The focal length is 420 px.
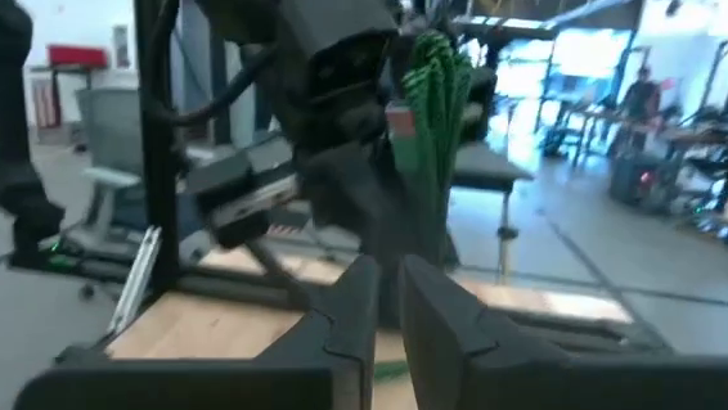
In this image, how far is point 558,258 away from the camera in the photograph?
311.8cm

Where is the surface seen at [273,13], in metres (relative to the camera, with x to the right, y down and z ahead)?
(-0.050, -0.106, 0.227)

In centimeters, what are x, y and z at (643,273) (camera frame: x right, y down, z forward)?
(197.8, 48.2, 299.7)

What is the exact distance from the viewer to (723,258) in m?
3.367

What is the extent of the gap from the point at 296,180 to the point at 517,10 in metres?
5.622

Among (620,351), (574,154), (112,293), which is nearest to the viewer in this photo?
(620,351)

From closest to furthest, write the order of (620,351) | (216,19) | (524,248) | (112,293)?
1. (216,19)
2. (620,351)
3. (112,293)
4. (524,248)

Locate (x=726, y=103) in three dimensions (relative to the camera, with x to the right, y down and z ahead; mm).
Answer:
(3523, -990, 4128)

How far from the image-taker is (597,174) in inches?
222.21

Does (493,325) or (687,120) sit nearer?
(493,325)

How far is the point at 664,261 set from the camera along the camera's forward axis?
127.24 inches

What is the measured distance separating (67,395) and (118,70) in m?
5.714

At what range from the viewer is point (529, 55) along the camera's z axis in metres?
5.274

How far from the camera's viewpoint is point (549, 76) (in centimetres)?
532.6

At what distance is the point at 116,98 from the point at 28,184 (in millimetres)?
1624

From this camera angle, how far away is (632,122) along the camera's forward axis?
4.860m

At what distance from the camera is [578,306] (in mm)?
714

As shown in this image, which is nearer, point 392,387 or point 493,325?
point 493,325

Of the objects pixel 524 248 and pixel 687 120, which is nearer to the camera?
pixel 524 248

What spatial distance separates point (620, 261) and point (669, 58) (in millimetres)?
3114

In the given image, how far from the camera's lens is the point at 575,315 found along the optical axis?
0.681 meters

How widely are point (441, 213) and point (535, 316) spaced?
1.756 feet

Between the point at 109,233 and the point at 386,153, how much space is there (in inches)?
80.20
